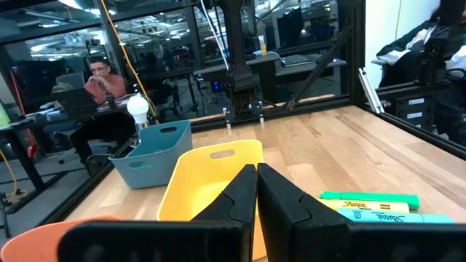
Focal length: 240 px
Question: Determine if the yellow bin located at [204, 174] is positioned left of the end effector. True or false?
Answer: True

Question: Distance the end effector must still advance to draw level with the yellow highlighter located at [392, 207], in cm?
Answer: 15.8 centimetres

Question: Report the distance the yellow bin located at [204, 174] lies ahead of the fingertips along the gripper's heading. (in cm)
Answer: 29.2 centimetres

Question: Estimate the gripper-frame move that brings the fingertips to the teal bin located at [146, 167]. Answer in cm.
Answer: 18.5 centimetres to the left, 16.6 centimetres down, 31.4 centimetres forward

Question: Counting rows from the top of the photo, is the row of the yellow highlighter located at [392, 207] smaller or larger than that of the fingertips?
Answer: Larger

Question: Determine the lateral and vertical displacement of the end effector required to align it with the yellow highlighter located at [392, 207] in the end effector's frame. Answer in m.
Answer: 0.194 metres to the right, 0.139 metres down

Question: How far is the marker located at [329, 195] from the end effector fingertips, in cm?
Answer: 27.7 centimetres

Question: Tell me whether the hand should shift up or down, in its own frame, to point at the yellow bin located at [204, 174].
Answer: Down

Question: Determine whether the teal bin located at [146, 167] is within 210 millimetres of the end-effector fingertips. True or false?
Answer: False

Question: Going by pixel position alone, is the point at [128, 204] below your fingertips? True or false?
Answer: True

